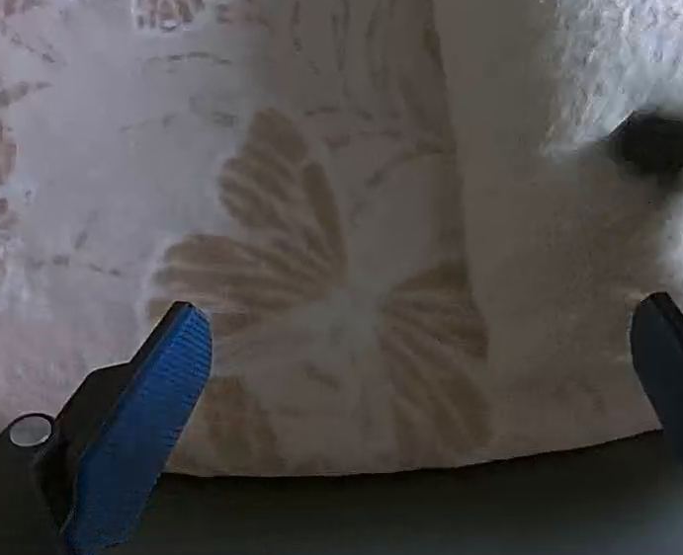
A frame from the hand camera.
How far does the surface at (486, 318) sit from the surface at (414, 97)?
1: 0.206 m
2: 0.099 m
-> 2: 0.099 m
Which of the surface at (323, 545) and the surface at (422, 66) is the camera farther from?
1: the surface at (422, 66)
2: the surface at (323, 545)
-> 1: the surface at (422, 66)
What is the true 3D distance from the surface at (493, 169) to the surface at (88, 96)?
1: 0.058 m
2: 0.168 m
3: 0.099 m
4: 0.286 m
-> 2: 0.168 m
